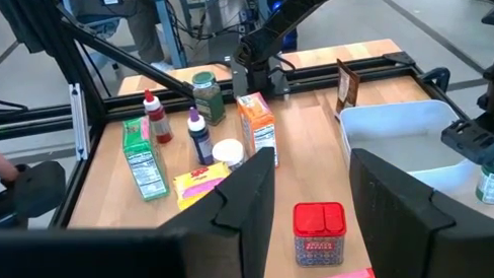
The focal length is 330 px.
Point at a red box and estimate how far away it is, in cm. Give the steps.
Pixel: (319, 216)
Edge pixels: (295, 235), (344, 233)
Size in the image = √((344 − 295)² + (235 − 233)²) = 49 px
Actual size ≈ 6.0 cm
Depth = focal length × actual size ÷ size in the image = 330 × 6.0 ÷ 49 = 40.4 cm
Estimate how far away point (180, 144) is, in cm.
65.5
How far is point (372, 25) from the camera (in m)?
2.98
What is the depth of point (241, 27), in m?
2.41
